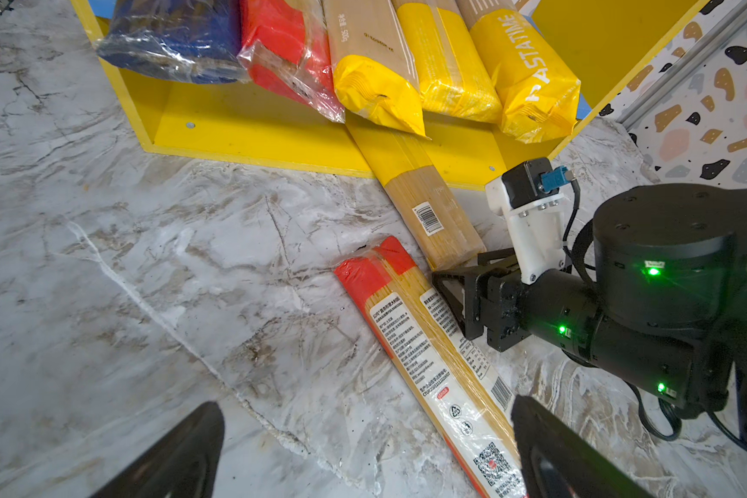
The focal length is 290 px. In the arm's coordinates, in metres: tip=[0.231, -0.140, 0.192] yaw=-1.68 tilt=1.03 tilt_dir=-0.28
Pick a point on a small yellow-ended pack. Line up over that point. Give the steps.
Small yellow-ended pack: at (373, 65)
Going straight down, the gripper lands at: (308, 433)
Gap right in the image ~ 0.006 m
Gap up in the image ~ 0.200 m
Image right, in the arm's axes = (cos(yaw), sin(yaw)) = (cos(-1.68), sin(-1.68)) = (-0.109, -0.994)
Image up, in the arm's axes = (-sin(yaw), cos(yaw)) = (0.994, -0.109)
Move = gap right * image right + gap up * image up = 0.006 * (-0.109, -0.994) + 0.200 * (0.994, -0.109) = (0.198, -0.028) m
New position = tip + move = (0.231, -0.140) + (0.198, -0.028) = (0.429, -0.168) m
Length of the move = sqrt(0.198**2 + (-0.028)**2) = 0.200 m
Lined up already (within 0.02 m)? 0.200 >= 0.02, so no
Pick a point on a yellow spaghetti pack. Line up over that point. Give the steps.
Yellow spaghetti pack: at (537, 85)
Going straight down, the gripper lands at: (308, 433)
Gap right in the image ~ 0.147 m
Gap up in the image ~ 0.229 m
Image right, in the arm's axes = (cos(yaw), sin(yaw)) = (cos(-1.68), sin(-1.68)) = (-0.109, -0.994)
Image up, in the arm's axes = (-sin(yaw), cos(yaw)) = (0.994, -0.109)
Move = gap right * image right + gap up * image up = 0.147 * (-0.109, -0.994) + 0.229 * (0.994, -0.109) = (0.212, -0.171) m
New position = tip + move = (0.231, -0.140) + (0.212, -0.171) = (0.443, -0.311) m
Length of the move = sqrt(0.212**2 + (-0.171)**2) = 0.272 m
Lined up already (within 0.02 m)? 0.272 >= 0.02, so no
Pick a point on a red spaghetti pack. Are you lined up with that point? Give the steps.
Red spaghetti pack: at (284, 54)
Going straight down, the gripper lands at: (308, 433)
Gap right in the image ~ -0.054 m
Gap up in the image ~ 0.205 m
Image right, in the arm's axes = (cos(yaw), sin(yaw)) = (cos(-1.68), sin(-1.68)) = (-0.109, -0.994)
Image up, in the arm's axes = (-sin(yaw), cos(yaw)) = (0.994, -0.109)
Move = gap right * image right + gap up * image up = -0.054 * (-0.109, -0.994) + 0.205 * (0.994, -0.109) = (0.210, 0.031) m
New position = tip + move = (0.231, -0.140) + (0.210, 0.031) = (0.441, -0.109) m
Length of the move = sqrt(0.210**2 + 0.031**2) = 0.212 m
Lined up (within 0.02 m)? 0.212 >= 0.02, so no
